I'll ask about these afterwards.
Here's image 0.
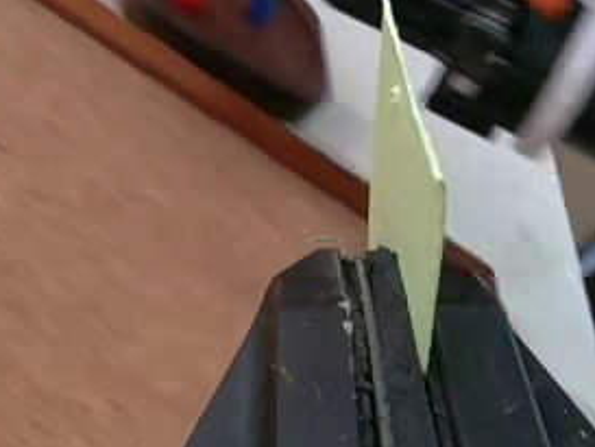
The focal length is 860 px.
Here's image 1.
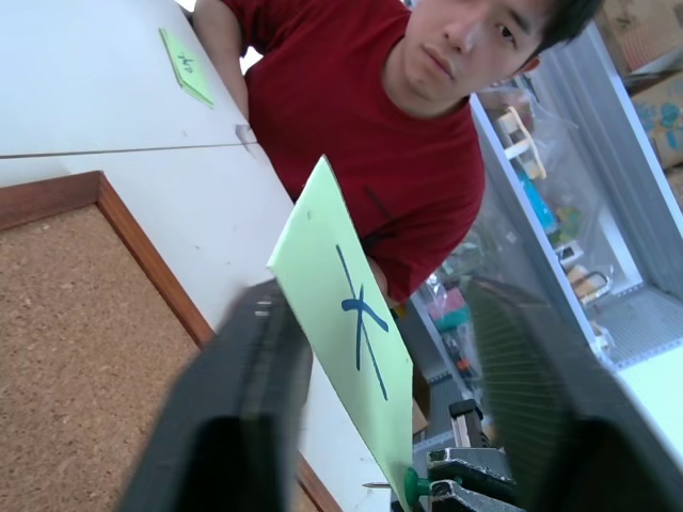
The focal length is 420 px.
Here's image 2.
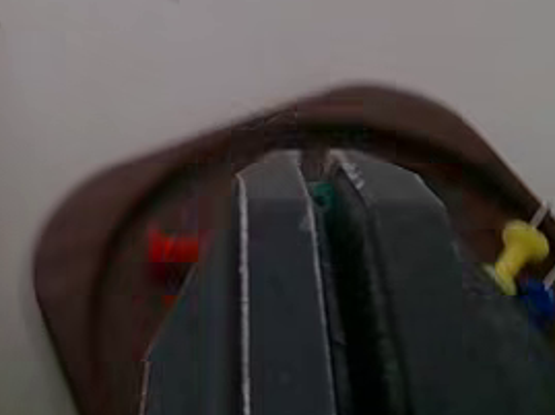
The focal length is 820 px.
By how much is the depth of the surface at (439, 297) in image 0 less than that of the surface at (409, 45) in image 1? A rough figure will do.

20 inches

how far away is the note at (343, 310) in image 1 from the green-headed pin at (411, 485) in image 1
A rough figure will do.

2 inches

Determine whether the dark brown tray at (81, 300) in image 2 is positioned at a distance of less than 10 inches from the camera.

Yep

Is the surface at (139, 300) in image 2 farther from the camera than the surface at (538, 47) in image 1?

Nope

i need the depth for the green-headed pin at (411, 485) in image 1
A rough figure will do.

4 inches

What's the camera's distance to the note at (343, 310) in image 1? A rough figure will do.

4 inches

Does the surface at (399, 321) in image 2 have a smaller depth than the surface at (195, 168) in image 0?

Yep

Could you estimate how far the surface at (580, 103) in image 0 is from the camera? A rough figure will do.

11 inches

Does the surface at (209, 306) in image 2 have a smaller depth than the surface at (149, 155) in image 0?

Yep

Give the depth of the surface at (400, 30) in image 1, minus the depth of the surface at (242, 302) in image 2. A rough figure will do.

22 inches

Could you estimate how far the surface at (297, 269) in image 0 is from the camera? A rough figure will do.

3 inches

